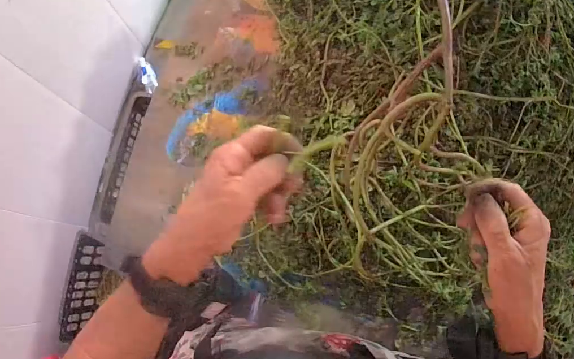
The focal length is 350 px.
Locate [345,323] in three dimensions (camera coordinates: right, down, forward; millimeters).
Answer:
(73, 178, 402)

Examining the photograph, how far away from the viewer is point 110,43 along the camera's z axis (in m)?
1.148

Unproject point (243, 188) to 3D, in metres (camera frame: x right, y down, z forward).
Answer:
(-0.032, 0.007, 0.259)

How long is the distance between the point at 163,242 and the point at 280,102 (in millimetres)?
275

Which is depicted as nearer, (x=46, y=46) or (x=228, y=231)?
(x=228, y=231)

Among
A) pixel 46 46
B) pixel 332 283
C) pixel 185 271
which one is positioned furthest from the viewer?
pixel 46 46

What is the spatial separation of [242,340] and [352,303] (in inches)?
5.61

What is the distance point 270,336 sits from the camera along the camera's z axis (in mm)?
338

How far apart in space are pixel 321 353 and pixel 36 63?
1187 millimetres

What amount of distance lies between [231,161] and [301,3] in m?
0.334

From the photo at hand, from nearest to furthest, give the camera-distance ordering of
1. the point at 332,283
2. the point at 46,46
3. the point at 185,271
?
1. the point at 185,271
2. the point at 332,283
3. the point at 46,46

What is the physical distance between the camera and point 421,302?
0.392m

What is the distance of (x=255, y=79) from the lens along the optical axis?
480 mm

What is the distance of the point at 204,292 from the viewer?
11.66 inches

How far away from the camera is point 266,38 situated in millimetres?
490

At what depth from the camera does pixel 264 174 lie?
0.272m

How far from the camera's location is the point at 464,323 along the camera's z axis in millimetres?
378

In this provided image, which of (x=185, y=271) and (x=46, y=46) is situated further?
(x=46, y=46)

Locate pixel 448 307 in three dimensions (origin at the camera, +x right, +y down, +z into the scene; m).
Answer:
(0.206, 0.163, 0.385)

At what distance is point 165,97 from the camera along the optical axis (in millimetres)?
484

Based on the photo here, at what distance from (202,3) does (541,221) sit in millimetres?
575

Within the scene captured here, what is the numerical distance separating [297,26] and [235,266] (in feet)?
1.141
